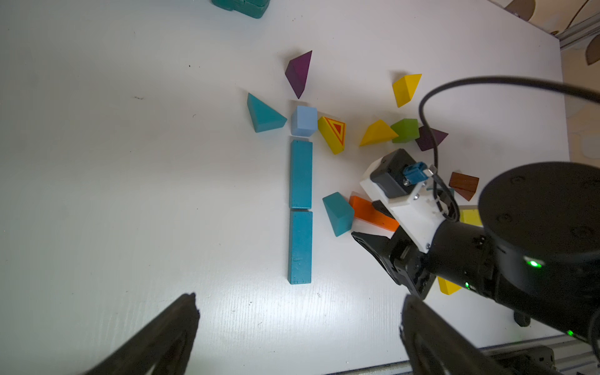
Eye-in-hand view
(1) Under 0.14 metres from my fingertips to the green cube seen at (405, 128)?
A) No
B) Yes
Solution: A)
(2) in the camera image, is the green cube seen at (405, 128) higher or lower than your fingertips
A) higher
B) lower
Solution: A)
